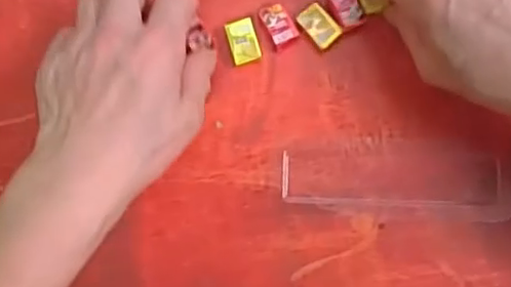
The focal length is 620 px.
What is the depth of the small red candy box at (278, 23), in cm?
37.3
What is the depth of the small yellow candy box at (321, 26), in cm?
37.2
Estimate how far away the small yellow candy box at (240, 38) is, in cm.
37.2
